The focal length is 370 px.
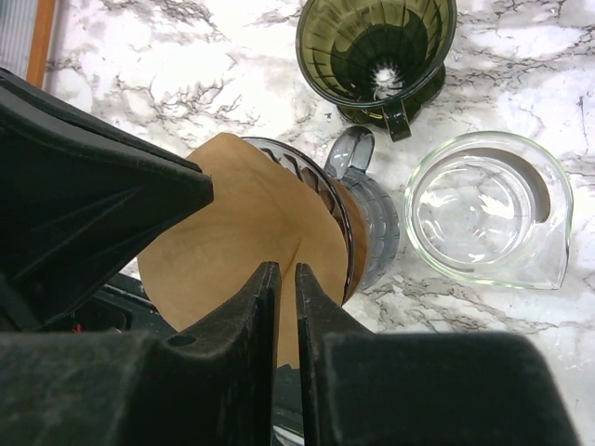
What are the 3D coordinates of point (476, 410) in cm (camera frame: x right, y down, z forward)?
(1.4, 1.5, 2.9)

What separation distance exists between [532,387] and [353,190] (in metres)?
0.240

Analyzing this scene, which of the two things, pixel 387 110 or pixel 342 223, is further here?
pixel 387 110

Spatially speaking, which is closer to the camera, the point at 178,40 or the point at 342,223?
the point at 342,223

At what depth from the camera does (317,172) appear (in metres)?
0.168

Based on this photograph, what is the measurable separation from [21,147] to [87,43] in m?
0.454

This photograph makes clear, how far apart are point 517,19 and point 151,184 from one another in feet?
1.019

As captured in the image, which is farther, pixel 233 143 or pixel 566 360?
pixel 566 360

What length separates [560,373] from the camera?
10.61 inches

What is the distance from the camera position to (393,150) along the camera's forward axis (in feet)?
1.032

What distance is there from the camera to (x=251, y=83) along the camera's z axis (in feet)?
1.191

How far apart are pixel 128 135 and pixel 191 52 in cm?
30.3

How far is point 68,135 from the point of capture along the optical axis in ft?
0.312

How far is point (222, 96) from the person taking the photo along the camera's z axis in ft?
1.227

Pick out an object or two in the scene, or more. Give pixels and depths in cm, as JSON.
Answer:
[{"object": "dripper", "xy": [483, 209], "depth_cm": 29.0}]

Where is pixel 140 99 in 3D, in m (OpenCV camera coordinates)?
(-0.181, -0.143, 0.411)

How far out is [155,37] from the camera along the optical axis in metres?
0.406

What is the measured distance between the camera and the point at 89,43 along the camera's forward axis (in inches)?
17.35
